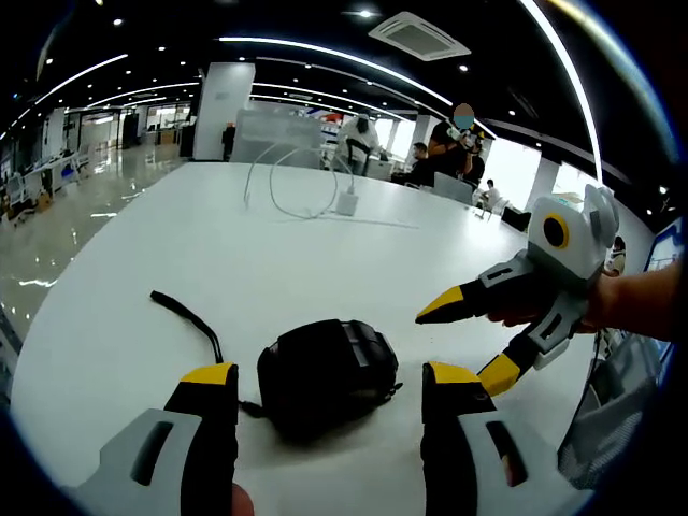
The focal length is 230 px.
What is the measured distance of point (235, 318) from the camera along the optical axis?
21.2cm

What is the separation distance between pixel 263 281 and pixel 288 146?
39.74 inches

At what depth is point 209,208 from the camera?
42.4 centimetres

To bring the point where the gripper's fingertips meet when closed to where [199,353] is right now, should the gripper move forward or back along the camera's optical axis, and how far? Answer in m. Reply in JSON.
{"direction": "forward", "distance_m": 0.049}

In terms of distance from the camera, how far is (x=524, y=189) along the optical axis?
368.9 cm

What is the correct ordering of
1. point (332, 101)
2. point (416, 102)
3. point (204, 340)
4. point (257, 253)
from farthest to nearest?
point (332, 101) → point (416, 102) → point (257, 253) → point (204, 340)

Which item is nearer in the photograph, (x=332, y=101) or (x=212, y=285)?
(x=212, y=285)

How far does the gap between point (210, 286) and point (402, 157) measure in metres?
6.378

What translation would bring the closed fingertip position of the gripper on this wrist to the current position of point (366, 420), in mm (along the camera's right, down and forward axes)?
(20, 72, 35)

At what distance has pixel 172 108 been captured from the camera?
3.467 meters

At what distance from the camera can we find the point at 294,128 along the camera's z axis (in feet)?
3.416

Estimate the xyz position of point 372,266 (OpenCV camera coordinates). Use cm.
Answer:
(5.6, 0.8, 36.5)

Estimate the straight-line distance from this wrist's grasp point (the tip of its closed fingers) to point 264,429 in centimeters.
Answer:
8.6

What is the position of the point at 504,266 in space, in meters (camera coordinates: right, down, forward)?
(0.149, 0.005, 0.163)

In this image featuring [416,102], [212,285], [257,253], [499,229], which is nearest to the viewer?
[212,285]

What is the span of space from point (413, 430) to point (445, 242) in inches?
20.30

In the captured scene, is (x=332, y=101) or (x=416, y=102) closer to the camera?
(x=416, y=102)

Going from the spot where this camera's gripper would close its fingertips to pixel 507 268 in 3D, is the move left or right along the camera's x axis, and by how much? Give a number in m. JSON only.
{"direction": "right", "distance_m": 0.145}

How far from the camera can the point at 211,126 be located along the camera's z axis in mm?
3842

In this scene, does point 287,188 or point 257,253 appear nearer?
point 257,253

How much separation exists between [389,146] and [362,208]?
6080 millimetres

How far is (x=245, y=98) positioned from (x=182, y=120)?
66.03 inches

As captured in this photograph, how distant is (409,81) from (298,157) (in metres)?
4.194

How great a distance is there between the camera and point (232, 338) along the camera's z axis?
0.192m

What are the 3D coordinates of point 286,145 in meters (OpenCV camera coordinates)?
(-0.263, -0.596, 1.048)

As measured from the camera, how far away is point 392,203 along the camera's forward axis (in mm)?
779

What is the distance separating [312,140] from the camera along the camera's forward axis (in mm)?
1102
